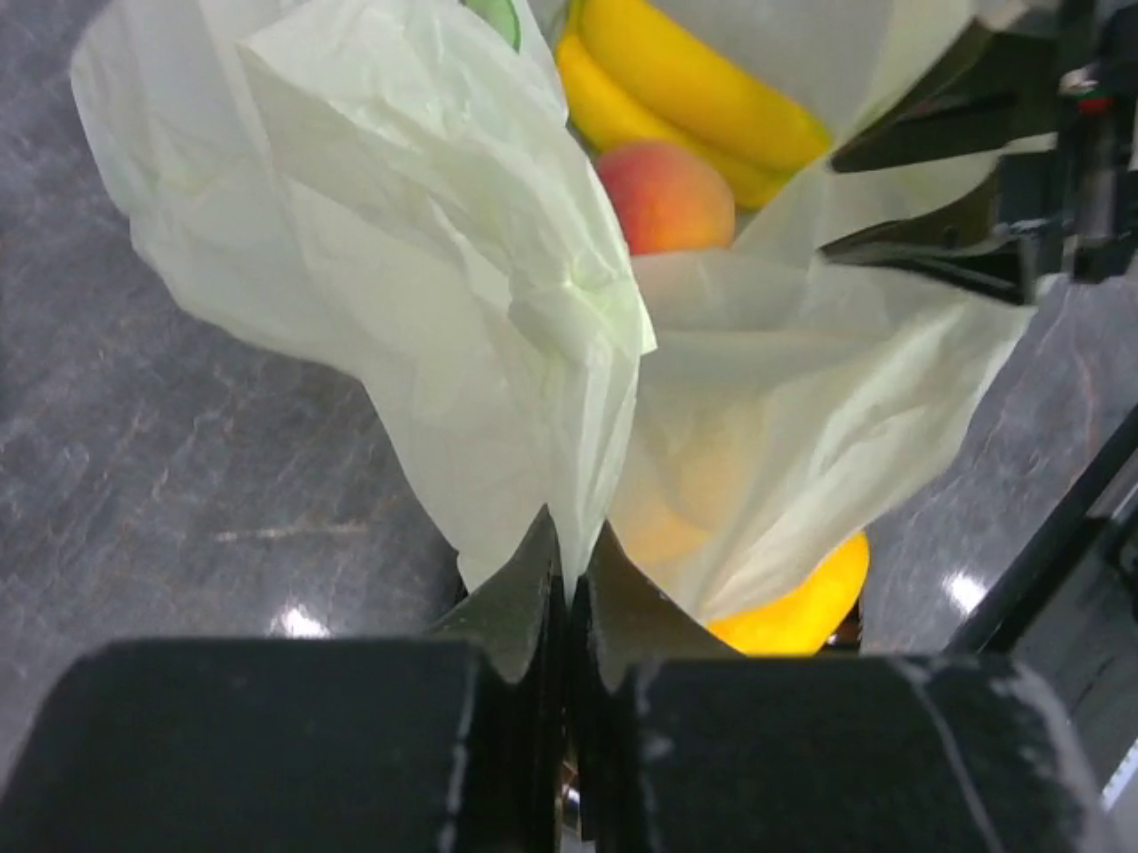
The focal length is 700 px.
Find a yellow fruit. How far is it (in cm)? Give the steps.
Position in the image: (681, 80)
Endpoints: (672, 123), (718, 55)
Size in pixels = sqrt((718 - 672)^2 + (123 - 55)^2) = 82 px
Physical size ≈ 3.8 cm
Distance from the camera = focal length * physical size / size in pixels = 700 * 3.8 / 82 = 32.4 cm
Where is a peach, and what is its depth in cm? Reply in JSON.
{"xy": [673, 205], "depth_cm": 31.9}
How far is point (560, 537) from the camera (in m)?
0.117
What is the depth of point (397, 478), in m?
0.345
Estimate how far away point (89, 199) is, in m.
0.317
